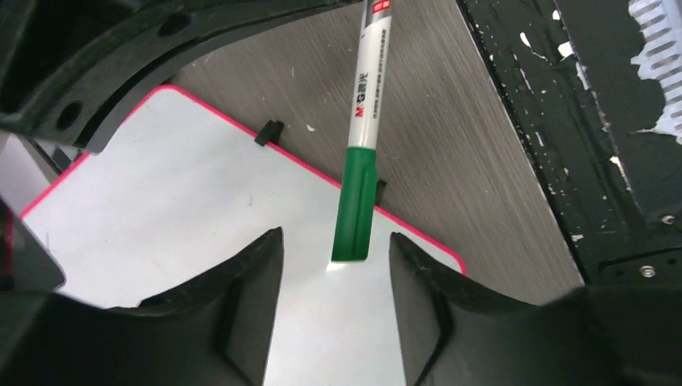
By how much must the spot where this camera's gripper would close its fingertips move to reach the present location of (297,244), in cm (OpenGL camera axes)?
(-4.2, -3.4, -21.0)

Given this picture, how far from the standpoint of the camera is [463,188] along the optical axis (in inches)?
14.42

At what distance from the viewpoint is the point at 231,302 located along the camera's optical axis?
77 millimetres

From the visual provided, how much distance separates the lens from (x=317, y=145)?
0.409 m

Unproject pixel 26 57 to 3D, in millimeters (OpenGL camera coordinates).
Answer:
(-61, 27, -67)

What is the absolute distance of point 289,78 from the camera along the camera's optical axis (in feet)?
1.286

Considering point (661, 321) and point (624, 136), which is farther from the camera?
point (624, 136)

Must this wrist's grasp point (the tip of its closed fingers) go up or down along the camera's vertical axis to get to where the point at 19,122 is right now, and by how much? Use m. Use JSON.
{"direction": "up", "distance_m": 0.033}

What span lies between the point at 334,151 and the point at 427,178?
0.110m

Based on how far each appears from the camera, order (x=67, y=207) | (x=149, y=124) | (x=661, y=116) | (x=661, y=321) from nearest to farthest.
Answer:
1. (x=661, y=321)
2. (x=661, y=116)
3. (x=67, y=207)
4. (x=149, y=124)

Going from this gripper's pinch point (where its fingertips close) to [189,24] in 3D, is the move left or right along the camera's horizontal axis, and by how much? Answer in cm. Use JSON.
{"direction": "left", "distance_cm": 3.8}

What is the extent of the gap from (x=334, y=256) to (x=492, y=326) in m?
0.077

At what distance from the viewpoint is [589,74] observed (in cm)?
29.2

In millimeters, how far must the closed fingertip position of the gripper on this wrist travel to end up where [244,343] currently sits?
69

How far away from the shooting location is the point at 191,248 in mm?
349

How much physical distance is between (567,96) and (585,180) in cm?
8.1

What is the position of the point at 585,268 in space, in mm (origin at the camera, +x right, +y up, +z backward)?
(250, -76, -352)

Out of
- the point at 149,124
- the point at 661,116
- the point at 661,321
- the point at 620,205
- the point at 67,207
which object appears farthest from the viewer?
the point at 149,124

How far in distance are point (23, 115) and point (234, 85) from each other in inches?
14.70

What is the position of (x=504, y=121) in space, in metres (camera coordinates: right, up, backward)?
(0.157, 0.071, -0.331)

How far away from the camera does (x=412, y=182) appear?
1.260 ft

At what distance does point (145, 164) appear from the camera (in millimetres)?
380

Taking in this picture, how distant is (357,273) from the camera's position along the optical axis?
1.160ft

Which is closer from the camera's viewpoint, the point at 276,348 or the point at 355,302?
the point at 276,348

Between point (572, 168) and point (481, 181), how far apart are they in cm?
8.1

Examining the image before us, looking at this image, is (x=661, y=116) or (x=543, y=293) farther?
(x=543, y=293)

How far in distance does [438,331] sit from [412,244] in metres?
0.055
